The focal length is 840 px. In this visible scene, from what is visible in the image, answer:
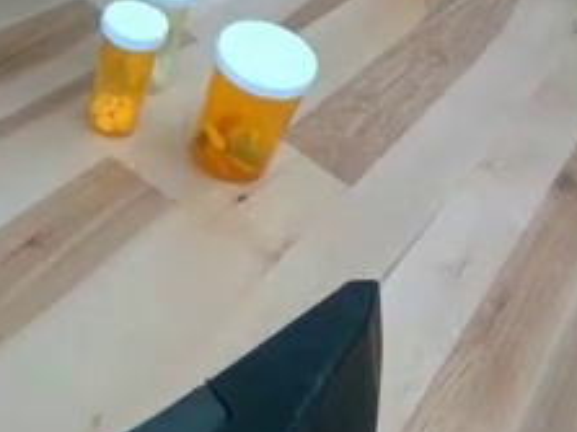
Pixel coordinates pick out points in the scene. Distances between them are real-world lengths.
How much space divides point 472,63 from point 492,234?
0.16m

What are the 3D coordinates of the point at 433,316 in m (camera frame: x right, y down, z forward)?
(0.070, 0.048, 0.396)

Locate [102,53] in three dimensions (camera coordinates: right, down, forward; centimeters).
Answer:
(-7.8, -7.1, 37.7)

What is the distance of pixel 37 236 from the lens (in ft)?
1.19

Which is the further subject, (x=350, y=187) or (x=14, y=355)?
(x=350, y=187)

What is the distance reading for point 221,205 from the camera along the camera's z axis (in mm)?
401

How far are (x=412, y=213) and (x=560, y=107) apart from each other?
0.598ft

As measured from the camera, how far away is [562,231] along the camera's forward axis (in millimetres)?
467

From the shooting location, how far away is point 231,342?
355 mm

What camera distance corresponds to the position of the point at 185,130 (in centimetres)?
42.7

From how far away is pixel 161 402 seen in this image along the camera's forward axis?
0.33 metres

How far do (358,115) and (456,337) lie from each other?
150 millimetres

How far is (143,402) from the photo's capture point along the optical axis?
32.8 centimetres

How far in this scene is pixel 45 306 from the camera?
342 millimetres

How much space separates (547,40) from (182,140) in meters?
0.33

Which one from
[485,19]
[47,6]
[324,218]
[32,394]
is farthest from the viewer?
[485,19]

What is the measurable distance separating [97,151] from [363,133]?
14.5cm

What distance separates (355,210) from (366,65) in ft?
0.40

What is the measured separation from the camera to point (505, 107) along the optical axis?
53.1cm

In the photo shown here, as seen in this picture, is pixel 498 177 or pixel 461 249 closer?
pixel 461 249

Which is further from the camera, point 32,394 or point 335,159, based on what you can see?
point 335,159

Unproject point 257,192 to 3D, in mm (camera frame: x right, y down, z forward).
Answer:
(-13, -12, 415)

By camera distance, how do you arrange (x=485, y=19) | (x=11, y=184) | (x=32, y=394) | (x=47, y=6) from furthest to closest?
1. (x=485, y=19)
2. (x=47, y=6)
3. (x=11, y=184)
4. (x=32, y=394)
